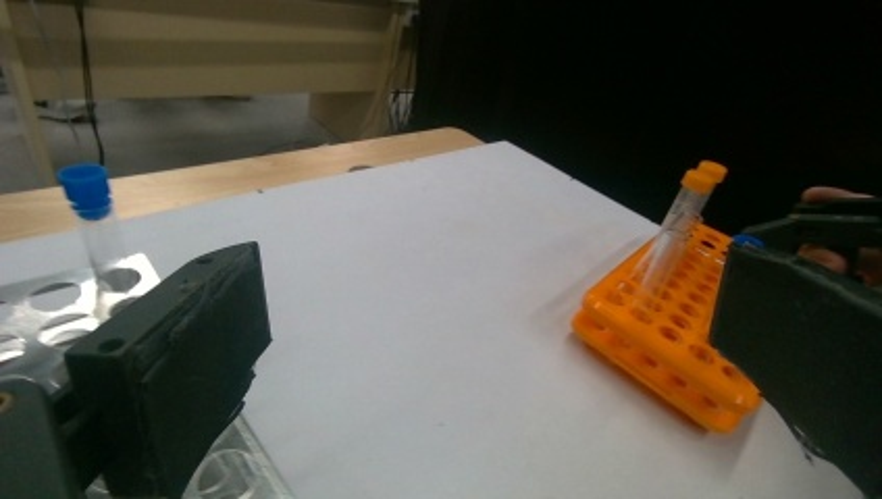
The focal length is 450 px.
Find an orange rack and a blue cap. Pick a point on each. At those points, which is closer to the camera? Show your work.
Orange rack: pixel (650, 337), depth ≈ 30.7 cm
Blue cap: pixel (82, 177), depth ≈ 18.1 cm
Depths: 18.1 < 30.7
Closer: blue cap
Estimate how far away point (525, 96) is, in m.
1.394
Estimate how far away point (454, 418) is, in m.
0.278
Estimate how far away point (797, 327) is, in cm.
7.4
